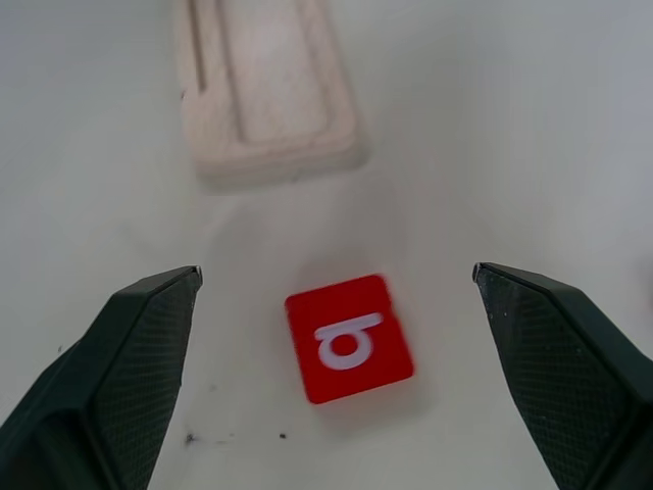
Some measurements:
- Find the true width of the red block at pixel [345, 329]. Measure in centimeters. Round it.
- 3cm
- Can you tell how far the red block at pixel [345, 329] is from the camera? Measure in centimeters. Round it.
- 12cm
